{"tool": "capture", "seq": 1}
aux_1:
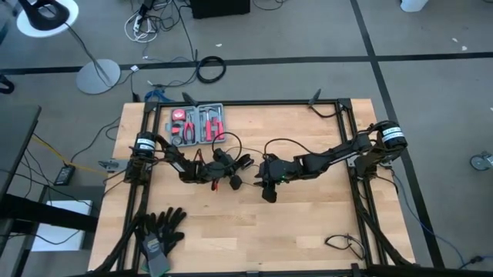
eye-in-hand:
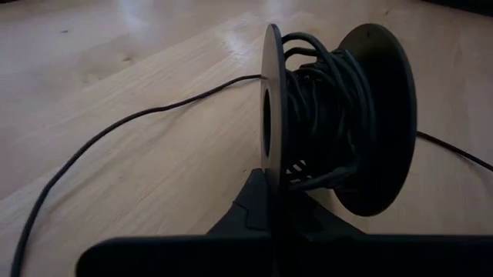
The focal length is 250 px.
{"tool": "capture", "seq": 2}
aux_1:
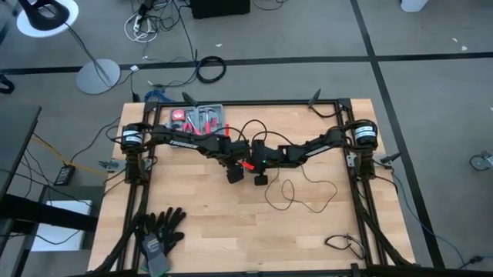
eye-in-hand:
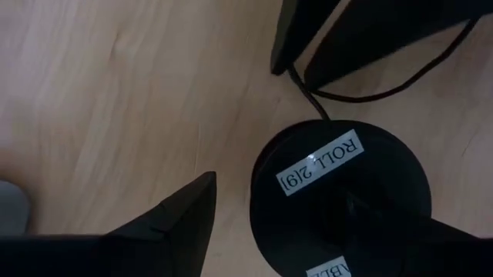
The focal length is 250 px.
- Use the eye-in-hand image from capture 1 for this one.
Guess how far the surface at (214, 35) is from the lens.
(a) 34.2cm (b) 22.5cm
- b
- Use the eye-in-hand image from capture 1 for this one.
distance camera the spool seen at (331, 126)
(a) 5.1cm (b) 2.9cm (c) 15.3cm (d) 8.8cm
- d
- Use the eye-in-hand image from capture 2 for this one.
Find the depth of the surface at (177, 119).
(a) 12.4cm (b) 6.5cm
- a
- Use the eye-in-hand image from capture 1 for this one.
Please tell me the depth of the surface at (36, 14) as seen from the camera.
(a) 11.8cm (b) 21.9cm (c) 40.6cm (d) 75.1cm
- b
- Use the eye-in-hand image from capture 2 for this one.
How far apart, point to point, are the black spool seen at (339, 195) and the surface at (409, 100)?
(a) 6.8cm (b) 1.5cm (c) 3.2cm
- a
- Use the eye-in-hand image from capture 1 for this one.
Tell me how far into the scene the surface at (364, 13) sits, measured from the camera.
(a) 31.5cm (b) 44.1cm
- a
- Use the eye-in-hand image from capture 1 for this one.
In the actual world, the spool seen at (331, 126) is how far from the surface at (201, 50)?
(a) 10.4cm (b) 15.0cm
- b
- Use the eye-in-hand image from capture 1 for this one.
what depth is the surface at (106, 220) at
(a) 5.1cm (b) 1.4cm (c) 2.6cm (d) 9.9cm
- d
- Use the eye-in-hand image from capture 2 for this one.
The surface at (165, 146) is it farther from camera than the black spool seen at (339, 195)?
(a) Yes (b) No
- a
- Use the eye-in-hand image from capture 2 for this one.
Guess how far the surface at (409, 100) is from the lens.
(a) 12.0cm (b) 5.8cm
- a
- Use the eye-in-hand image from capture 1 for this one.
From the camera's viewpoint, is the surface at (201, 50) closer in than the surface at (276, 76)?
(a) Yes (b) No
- b
